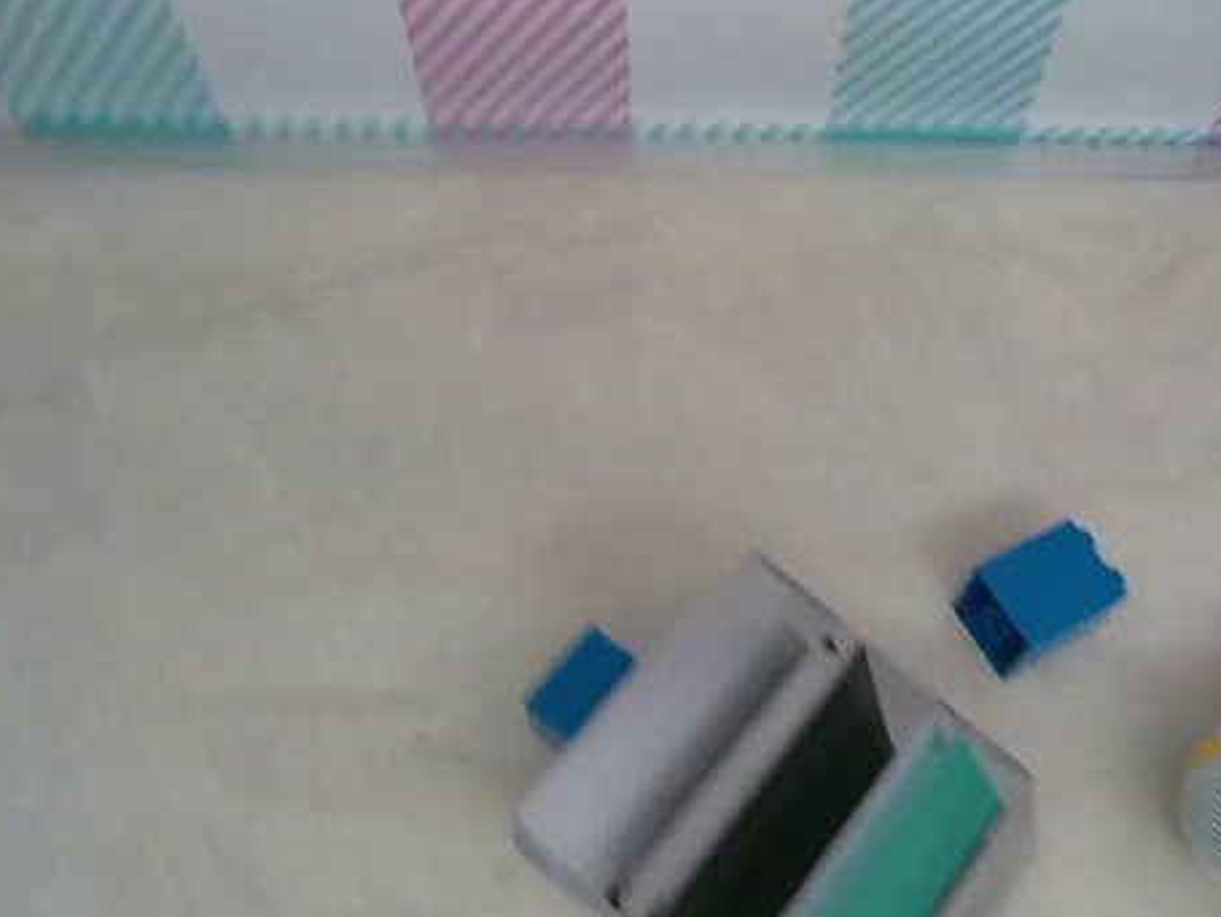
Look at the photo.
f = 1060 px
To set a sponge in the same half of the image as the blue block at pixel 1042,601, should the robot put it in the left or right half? Right
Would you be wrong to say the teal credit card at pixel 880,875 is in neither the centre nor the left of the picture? No
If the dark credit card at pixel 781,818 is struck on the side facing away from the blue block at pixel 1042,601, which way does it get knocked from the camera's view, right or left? Right
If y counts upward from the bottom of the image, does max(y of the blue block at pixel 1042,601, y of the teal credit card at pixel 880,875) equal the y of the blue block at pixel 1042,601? Yes
